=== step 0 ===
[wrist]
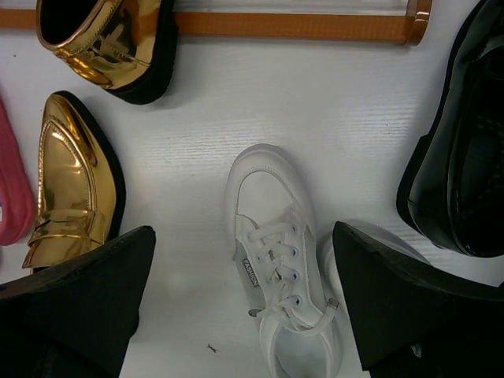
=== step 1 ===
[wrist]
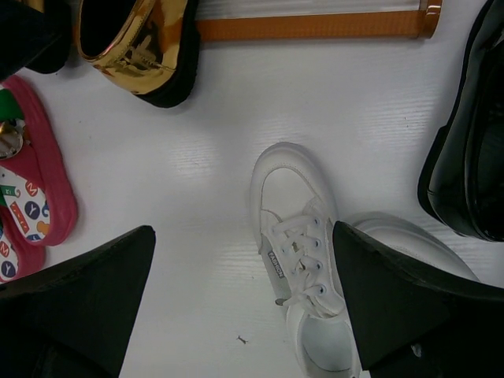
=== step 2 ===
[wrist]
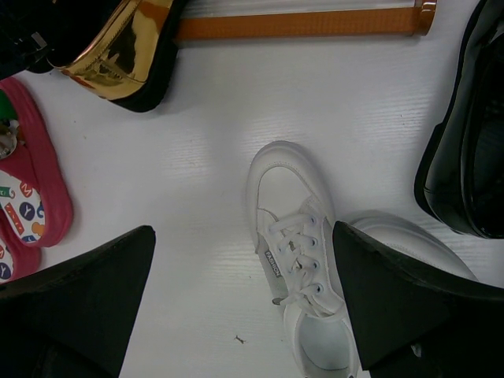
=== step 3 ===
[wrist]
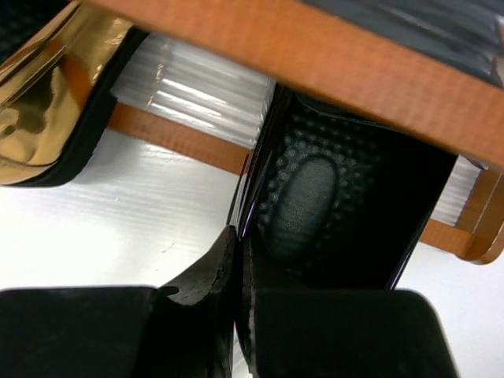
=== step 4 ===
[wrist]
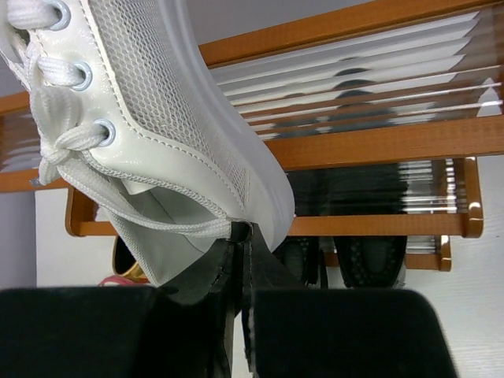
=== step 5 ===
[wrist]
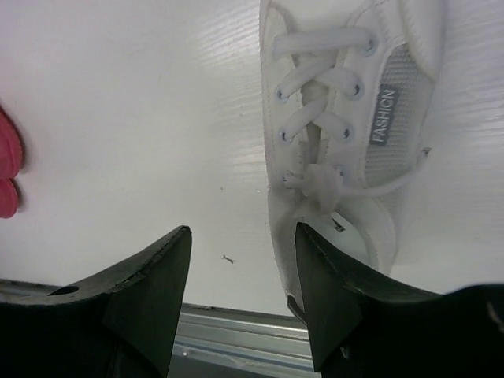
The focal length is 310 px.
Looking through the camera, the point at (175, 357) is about 47 centimeters away.
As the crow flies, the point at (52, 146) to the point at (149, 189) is 13 centimeters.
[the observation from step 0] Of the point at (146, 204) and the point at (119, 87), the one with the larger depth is the point at (146, 204).
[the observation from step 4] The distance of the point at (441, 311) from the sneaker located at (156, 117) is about 44 centimeters.
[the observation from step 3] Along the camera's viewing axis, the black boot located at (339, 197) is 17 centimeters out.
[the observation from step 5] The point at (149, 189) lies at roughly 31 centimeters from the camera.
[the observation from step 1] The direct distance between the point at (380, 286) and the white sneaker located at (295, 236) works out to 18 centimeters.
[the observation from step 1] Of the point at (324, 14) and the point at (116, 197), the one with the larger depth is the point at (116, 197).
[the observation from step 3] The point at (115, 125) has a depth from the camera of 21 centimeters.
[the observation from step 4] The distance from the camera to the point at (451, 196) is 28 centimeters.
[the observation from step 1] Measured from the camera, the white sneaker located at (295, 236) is 28 centimeters away.
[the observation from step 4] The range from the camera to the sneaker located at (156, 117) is 12 centimeters.
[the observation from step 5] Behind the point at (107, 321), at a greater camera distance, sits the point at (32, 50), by 21 centimeters.
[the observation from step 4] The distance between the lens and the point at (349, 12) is 20 centimeters.
